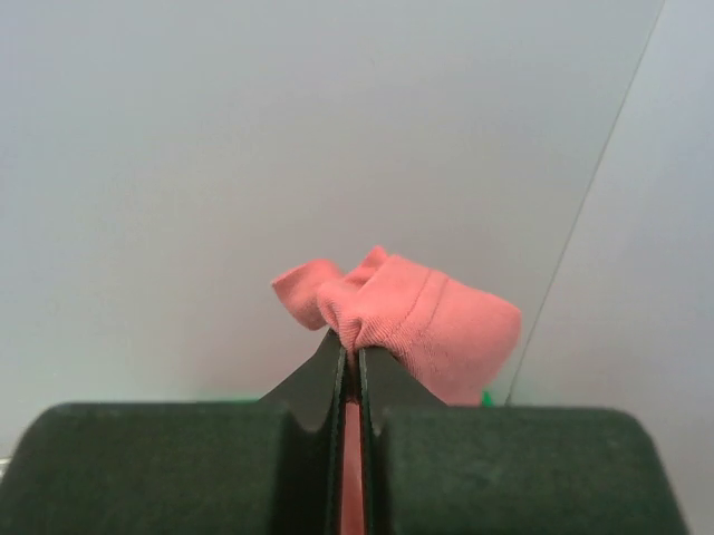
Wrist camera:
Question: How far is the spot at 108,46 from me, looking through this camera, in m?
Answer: 0.294 m

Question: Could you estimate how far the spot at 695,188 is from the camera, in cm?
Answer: 28.3 cm

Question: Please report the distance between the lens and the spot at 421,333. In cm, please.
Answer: 11.9 cm

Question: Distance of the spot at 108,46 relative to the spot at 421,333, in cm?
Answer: 30.6 cm

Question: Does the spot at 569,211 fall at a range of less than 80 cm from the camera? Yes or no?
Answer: yes

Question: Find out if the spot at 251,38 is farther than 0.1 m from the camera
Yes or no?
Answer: yes

